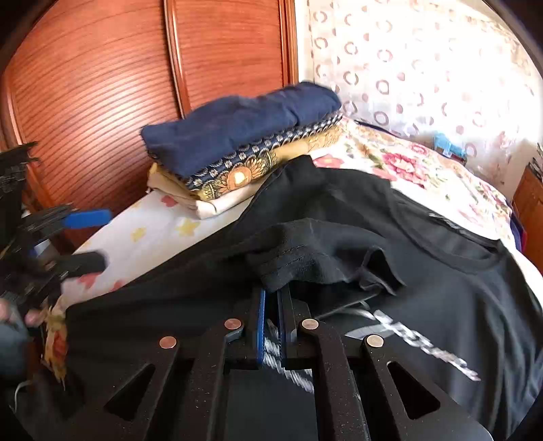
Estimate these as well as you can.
How far does the camera sit from the black cotton T-shirt at (x=322, y=261)? Tell me briefly.
11.5 cm or so.

How far does the camera sit from pixel (x=437, y=172)? Tell me briefly.
74.6 cm or so.

How far does the camera sit from pixel (x=193, y=138)? Tell me briefly.
18.1 cm or so.

How far does the camera sit from pixel (x=401, y=125)? Tell me briefly.
141.7 cm or so.

How far does the camera sit from pixel (x=218, y=347)? Tell me briefly.
6.0 cm or so.

How far does the camera sit from pixel (x=192, y=289)? Tell me briefly.
15.0 cm or so.

